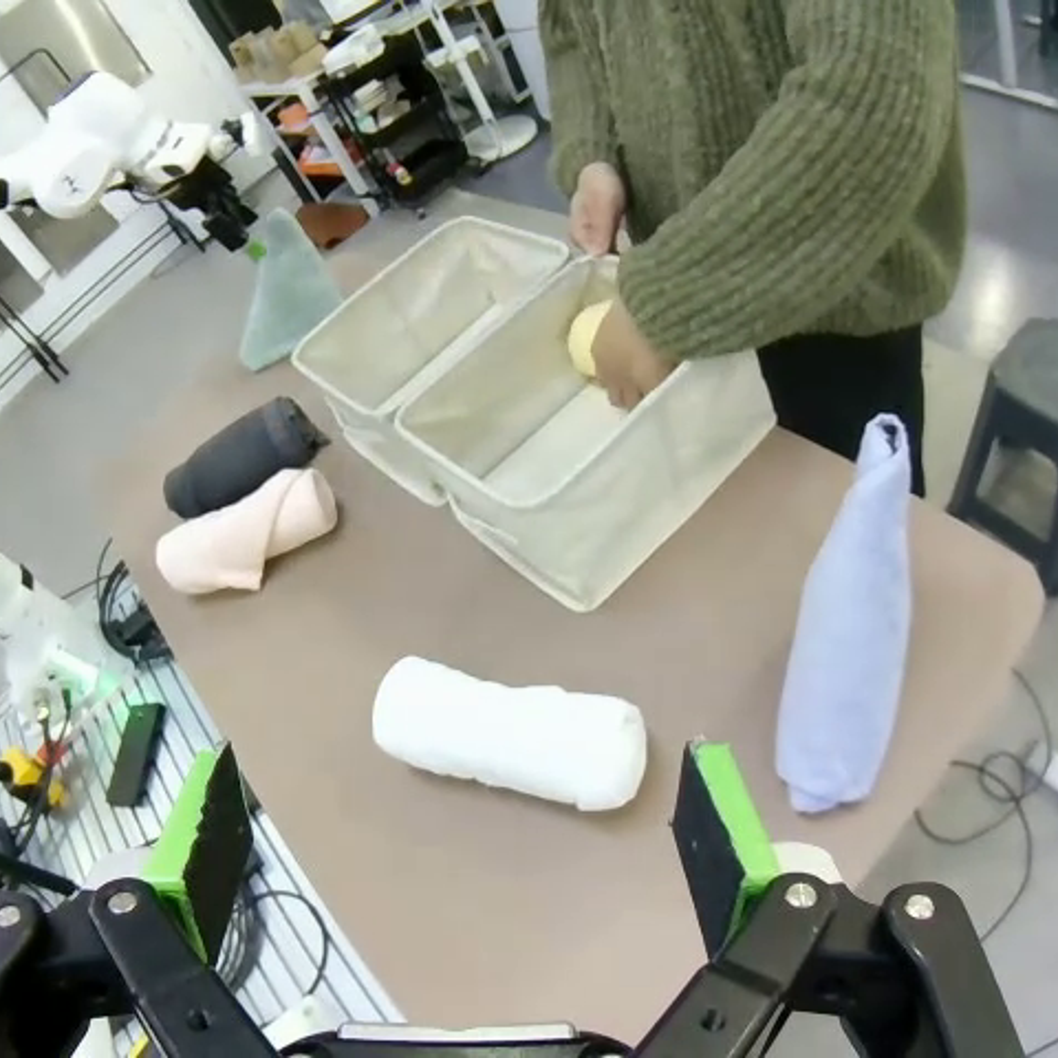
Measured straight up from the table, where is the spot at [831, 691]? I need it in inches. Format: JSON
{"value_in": 3.0}
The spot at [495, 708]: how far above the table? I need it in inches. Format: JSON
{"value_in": 2.9}
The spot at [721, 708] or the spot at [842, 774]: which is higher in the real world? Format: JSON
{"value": "spot at [842, 774]"}
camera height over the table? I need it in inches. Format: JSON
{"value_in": 22.8}
